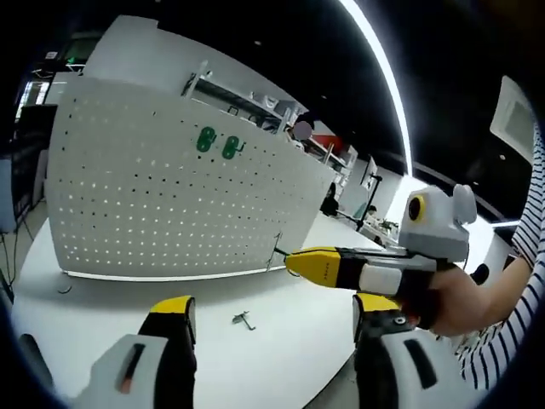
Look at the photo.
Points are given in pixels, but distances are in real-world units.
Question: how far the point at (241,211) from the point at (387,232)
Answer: 3.56 meters.

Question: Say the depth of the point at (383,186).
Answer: 4.59 meters.

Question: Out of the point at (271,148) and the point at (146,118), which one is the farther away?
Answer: The point at (271,148).

